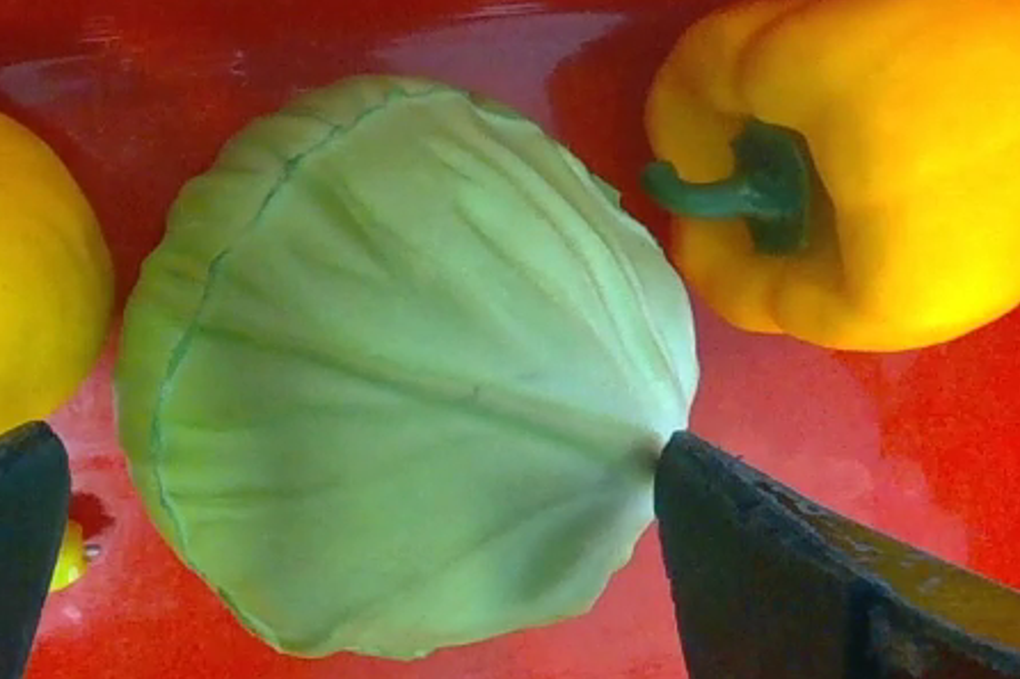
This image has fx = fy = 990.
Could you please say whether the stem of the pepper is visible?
Yes, it is visible
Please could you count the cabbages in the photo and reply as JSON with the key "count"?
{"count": 1}
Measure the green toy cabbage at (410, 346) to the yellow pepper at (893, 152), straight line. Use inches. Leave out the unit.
3.5
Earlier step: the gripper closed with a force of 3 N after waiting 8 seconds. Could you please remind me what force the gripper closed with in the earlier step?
The gripper closed with a force of 3 N.
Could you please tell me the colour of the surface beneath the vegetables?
Red
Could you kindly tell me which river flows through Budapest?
The Danube
